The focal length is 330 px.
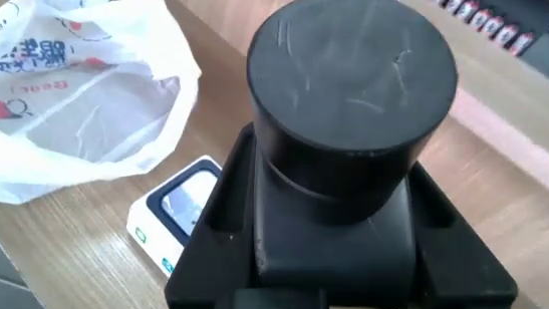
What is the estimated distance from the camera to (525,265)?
49.6 centimetres

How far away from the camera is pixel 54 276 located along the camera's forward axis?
34.3cm

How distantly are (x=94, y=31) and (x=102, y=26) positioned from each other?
1.7cm

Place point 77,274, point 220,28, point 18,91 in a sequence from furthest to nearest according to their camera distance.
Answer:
point 220,28
point 18,91
point 77,274

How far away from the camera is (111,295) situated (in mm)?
348

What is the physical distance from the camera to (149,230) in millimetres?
341

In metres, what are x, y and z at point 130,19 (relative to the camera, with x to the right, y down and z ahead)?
(-0.204, -0.193, 0.470)

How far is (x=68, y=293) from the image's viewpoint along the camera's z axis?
0.34 meters

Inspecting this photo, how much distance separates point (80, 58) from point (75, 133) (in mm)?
146

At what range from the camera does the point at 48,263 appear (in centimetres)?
34.8

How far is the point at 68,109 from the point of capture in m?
0.47

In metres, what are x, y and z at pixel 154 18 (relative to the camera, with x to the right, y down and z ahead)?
(-0.163, -0.185, 0.447)

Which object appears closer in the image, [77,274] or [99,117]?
[77,274]

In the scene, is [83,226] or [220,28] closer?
[83,226]

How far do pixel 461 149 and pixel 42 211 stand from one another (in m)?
0.55

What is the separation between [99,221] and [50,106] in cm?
19.3

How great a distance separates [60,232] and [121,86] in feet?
0.80

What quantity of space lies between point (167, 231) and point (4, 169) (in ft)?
0.54

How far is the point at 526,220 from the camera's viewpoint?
46.1cm

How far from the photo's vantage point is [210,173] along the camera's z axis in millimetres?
395

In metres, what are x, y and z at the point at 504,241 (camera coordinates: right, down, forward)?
(0.360, 0.136, 0.500)

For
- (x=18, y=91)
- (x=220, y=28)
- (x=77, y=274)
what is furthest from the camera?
(x=220, y=28)

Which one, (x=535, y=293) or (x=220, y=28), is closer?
(x=535, y=293)
